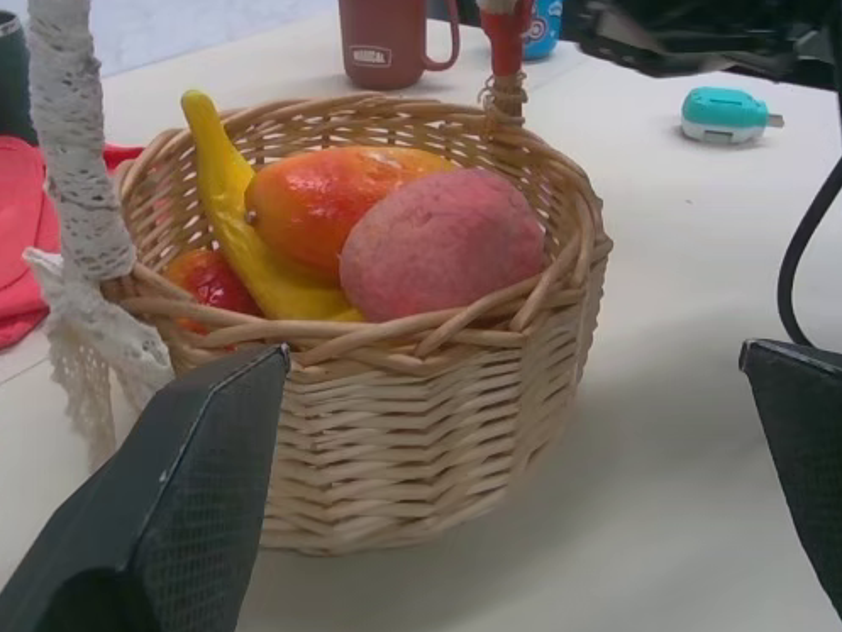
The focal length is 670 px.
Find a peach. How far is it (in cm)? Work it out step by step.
Pixel: (453, 238)
Opposite edges: (341, 280), (531, 209)
Size in pixels = √((531 - 341)² + (280 - 209)²) = 203 px
Actual size ≈ 6.7 cm
Depth = focal length · actual size / size in pixels = 670 · 6.7 / 203 = 22.1 cm
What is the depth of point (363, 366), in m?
0.180
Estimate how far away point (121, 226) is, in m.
0.182
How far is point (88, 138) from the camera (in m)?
0.168
